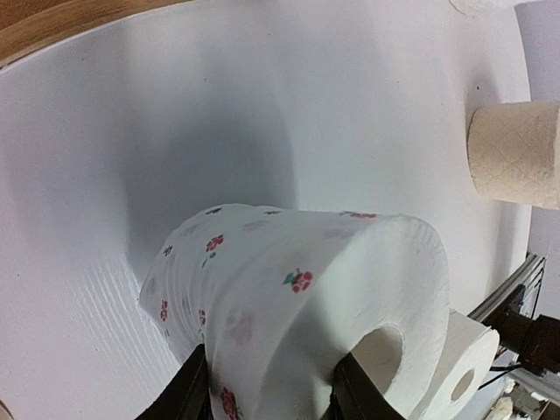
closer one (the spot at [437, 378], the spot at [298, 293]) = spot at [298, 293]
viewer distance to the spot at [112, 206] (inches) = 6.3
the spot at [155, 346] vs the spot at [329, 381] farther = spot at [155, 346]
